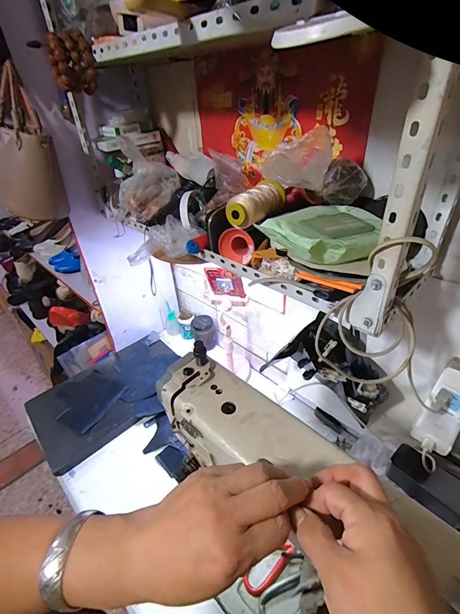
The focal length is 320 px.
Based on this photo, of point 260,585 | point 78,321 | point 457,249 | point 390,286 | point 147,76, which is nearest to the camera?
point 390,286

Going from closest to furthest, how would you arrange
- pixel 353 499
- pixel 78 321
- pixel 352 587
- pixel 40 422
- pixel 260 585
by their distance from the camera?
1. pixel 352 587
2. pixel 353 499
3. pixel 260 585
4. pixel 40 422
5. pixel 78 321

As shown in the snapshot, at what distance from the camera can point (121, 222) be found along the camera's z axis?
72.4 cm

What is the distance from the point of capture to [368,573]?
17.0 centimetres

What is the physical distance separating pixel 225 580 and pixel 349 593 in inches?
2.66

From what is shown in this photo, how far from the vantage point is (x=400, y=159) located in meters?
0.280

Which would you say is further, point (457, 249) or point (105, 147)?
point (105, 147)

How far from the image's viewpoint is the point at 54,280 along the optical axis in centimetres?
130.8

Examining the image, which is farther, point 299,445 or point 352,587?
point 299,445

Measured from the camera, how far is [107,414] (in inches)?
32.33

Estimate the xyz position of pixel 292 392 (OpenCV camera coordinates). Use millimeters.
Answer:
(167, 229, 865)

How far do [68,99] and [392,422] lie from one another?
925 mm

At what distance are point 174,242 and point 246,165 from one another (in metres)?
0.220

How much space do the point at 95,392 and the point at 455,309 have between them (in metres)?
0.842

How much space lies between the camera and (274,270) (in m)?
0.484

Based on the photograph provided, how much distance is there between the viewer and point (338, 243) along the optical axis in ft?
1.242

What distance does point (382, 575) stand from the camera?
16.7 centimetres

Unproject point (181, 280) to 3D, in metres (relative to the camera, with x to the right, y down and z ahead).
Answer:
(-0.157, -0.084, 1.044)

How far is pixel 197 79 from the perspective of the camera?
24.76 inches

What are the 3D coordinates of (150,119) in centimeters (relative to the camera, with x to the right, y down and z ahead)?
(-18.2, -42.9, 74.2)

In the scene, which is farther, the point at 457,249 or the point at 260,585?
the point at 260,585

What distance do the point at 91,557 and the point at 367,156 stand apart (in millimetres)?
553

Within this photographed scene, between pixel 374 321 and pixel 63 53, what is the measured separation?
0.617 m
